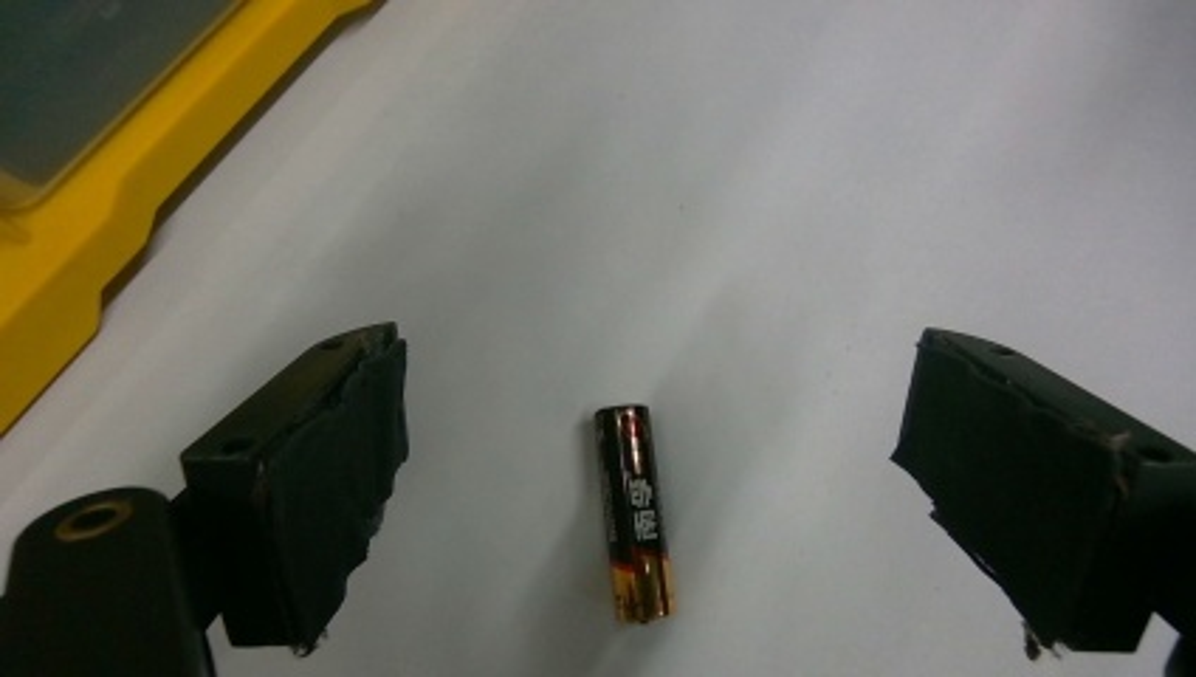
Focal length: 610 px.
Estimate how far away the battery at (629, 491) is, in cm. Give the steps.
Physical size ≈ 4.8 cm
Opposite edges: (619, 408), (647, 621)
Size in the image = √((647 - 619)² + (621 - 408)²) = 215 px
Depth = focal length · physical size / size in the image = 610 · 4.8 / 215 = 13.6 cm
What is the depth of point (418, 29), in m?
0.193
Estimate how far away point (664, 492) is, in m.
0.156
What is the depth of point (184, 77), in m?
0.154
